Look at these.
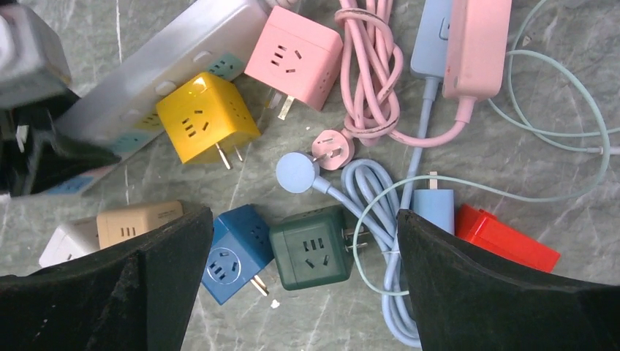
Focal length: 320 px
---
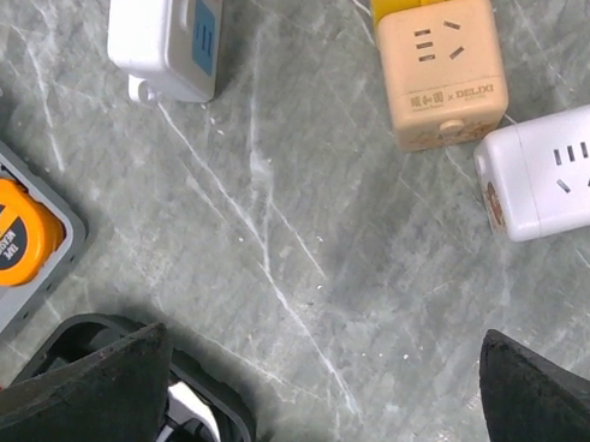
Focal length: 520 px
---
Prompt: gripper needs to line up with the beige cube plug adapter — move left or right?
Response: right

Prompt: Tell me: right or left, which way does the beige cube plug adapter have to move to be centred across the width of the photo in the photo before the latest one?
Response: right

